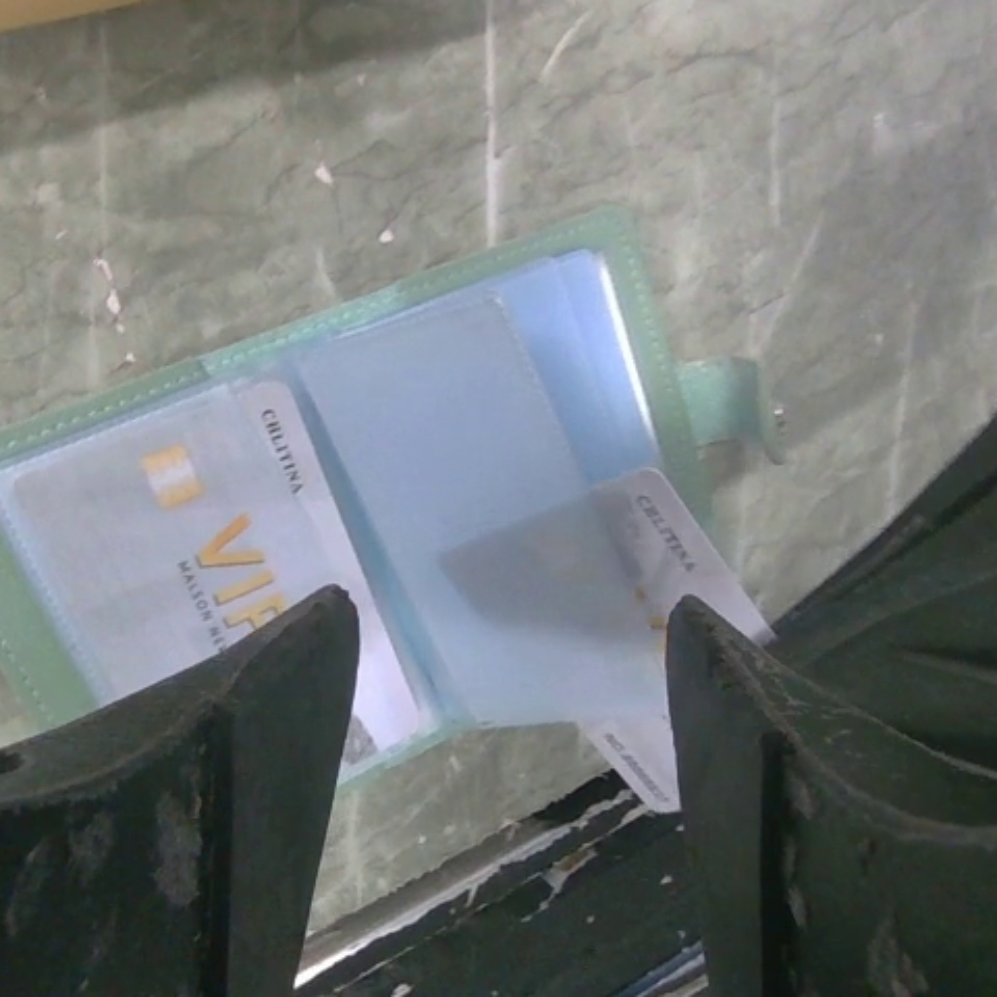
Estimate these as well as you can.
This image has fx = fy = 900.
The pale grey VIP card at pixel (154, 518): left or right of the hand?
Left.
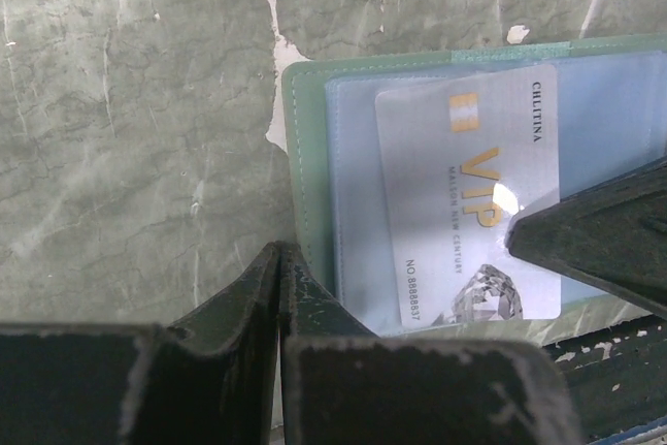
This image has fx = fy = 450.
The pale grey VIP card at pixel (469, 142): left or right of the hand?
Right.
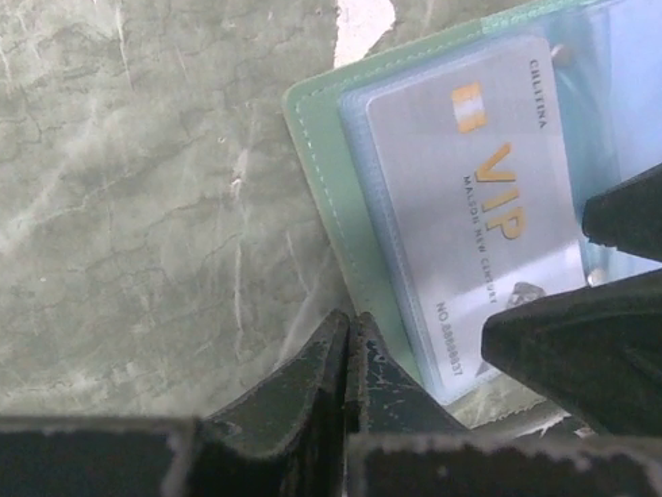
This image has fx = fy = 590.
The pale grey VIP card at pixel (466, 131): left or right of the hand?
Right.
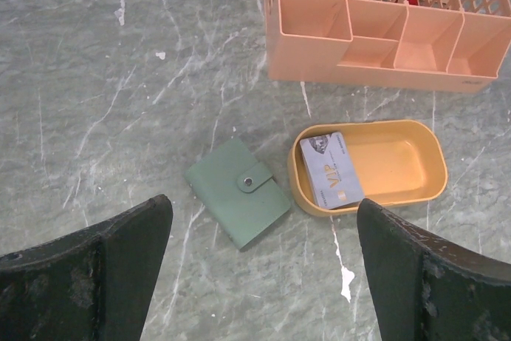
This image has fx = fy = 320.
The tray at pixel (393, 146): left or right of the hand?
Right.
